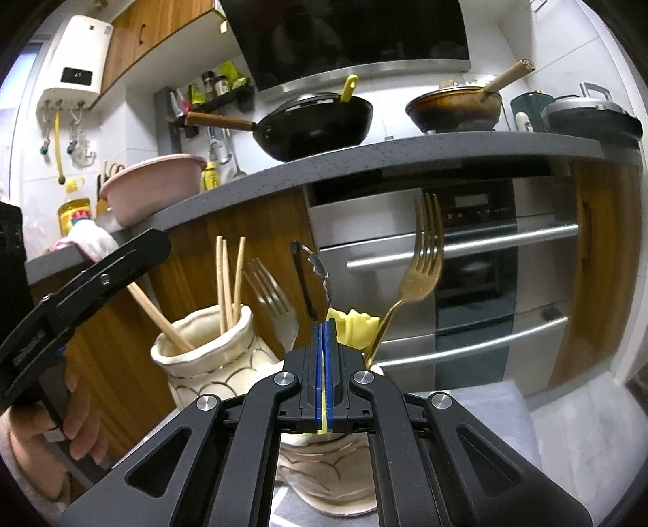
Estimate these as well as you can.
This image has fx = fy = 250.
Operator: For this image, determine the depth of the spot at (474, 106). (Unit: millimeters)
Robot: about 463 mm
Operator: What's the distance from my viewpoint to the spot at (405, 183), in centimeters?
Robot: about 41.1 cm
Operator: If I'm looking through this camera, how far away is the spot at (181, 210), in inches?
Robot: about 17.4 in
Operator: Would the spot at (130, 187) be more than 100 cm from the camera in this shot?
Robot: no
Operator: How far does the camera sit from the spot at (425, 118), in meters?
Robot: about 0.584 m
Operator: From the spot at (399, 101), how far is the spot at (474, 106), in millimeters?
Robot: about 440 mm
